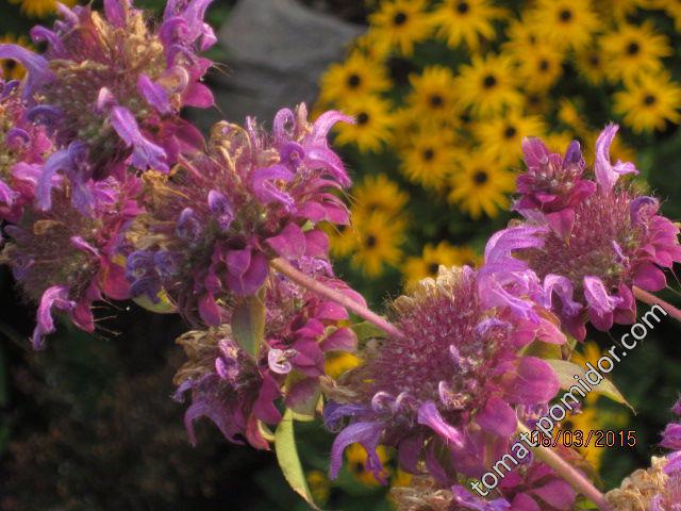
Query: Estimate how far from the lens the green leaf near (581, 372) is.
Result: 348 mm.
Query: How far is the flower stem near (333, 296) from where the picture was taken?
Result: 341 mm.
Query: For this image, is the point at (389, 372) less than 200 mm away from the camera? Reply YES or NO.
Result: NO.
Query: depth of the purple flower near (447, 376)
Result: 340 mm.
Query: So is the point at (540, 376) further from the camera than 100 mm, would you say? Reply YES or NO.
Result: YES.
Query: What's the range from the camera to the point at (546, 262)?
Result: 377 mm.
